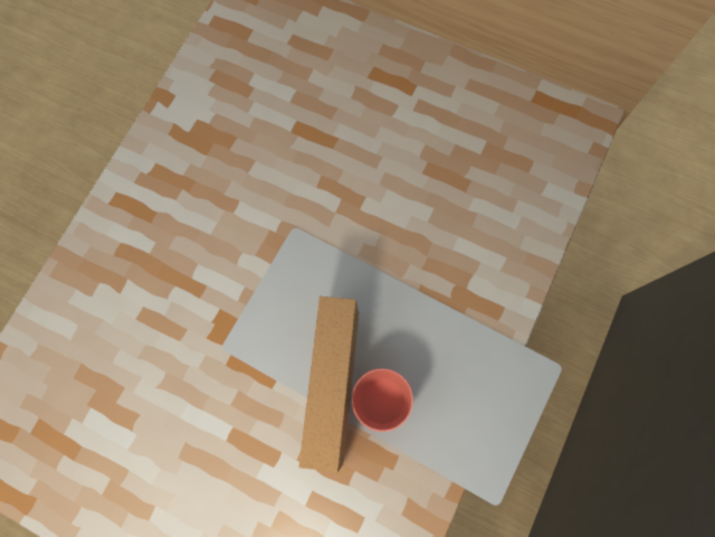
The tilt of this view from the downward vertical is 14 deg.
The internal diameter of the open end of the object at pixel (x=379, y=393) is 3.0 in.
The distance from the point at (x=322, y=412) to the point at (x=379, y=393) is 5.2 in.
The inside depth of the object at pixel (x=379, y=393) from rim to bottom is 2.8 in.
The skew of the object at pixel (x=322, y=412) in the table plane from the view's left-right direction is 84 deg.
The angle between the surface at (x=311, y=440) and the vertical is 90 deg.
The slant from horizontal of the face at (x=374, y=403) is 0 deg.
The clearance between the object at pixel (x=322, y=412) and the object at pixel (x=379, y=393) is 0.2 in.
